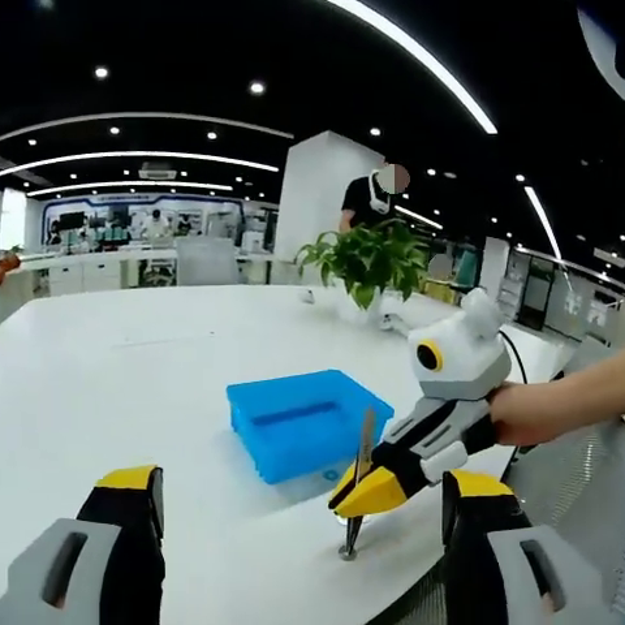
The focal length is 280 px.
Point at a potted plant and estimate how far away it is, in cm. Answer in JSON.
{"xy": [375, 259], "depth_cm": 69.6}
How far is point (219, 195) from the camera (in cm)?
461.5
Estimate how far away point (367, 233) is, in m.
0.725
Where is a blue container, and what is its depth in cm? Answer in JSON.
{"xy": [297, 423], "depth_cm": 34.1}
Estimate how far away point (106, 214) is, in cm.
367.5
